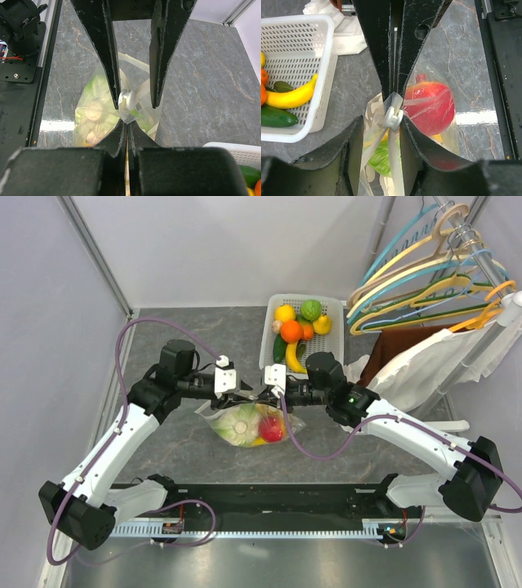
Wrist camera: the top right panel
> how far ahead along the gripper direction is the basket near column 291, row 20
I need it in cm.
32.7 centimeters
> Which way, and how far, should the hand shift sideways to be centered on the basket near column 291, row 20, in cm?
19.7 centimeters to the left
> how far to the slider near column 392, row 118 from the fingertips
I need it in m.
0.016 meters
